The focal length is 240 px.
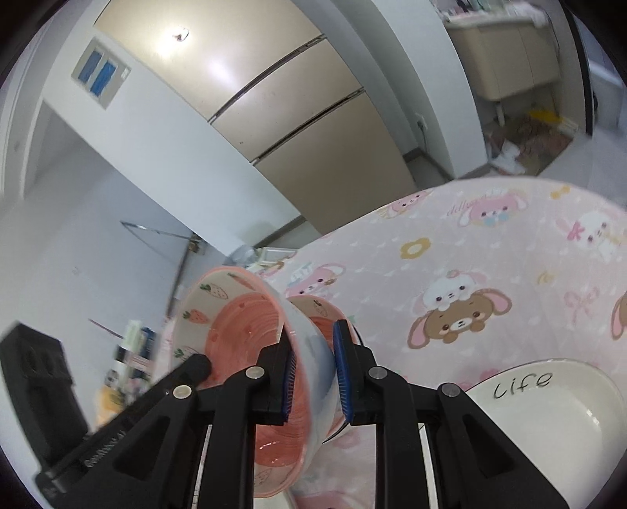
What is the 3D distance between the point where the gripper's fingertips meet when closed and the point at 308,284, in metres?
0.18

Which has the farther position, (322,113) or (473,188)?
(322,113)

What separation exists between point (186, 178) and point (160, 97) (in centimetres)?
58.5

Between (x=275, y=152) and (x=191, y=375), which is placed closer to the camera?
(x=191, y=375)

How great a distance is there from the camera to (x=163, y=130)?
1.07m

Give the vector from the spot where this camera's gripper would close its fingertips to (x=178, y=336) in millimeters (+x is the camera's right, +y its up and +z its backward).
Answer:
(-91, -12, -9)

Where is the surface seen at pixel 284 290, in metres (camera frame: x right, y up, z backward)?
(-0.039, -0.036, -0.327)

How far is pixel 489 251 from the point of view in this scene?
0.18 meters

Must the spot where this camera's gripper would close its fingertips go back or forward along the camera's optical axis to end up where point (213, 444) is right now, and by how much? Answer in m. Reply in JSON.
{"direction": "back", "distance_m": 0.086}

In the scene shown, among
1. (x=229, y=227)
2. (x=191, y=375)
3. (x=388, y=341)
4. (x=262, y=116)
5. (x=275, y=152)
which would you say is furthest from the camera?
(x=229, y=227)

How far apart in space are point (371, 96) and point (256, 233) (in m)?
1.24

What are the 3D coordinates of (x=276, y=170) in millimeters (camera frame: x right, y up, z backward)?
(-146, 367, -882)

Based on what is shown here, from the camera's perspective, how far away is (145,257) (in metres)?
2.37

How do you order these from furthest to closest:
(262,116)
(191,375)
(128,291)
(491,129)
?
1. (128,291)
2. (491,129)
3. (262,116)
4. (191,375)

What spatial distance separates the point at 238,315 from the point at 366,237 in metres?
0.19

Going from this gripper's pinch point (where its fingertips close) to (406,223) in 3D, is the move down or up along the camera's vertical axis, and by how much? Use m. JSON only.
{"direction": "up", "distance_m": 0.084}

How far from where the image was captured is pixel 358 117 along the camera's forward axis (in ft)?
2.42

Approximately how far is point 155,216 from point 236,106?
2677mm

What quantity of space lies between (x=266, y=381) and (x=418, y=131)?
4.756 feet

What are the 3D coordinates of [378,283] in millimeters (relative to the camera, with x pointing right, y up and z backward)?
(68, -20, -246)

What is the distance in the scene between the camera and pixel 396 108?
113.3 cm

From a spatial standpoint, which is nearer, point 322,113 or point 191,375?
point 191,375

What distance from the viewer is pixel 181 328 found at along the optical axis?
0.455ft

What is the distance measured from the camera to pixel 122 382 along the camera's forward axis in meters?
0.43

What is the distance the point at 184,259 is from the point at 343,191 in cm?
266.1

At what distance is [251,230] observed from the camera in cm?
175.0

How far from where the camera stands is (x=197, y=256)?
8.953ft
